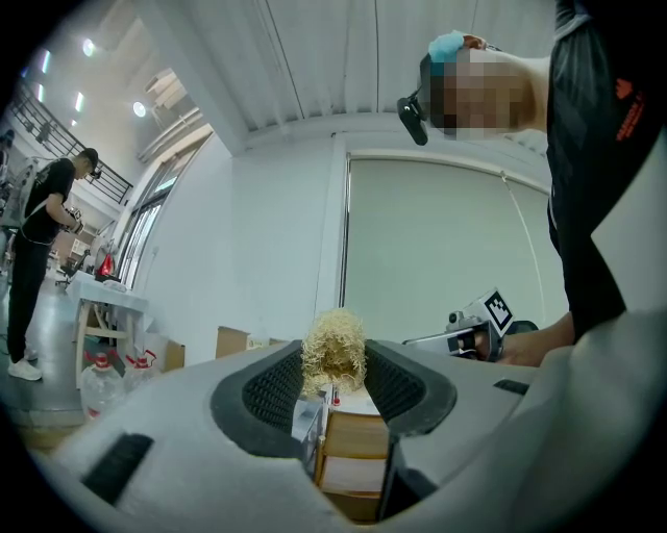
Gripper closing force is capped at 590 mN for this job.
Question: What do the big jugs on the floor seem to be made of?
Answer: Clear plastic

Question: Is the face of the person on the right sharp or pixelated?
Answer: Pixelated

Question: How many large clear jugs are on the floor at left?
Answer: Two

Question: What distance separates the scrubber at pixel (334,351) from the camera?
Answer: Roughly 9.9 centimetres.

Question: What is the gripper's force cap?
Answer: 590 mN

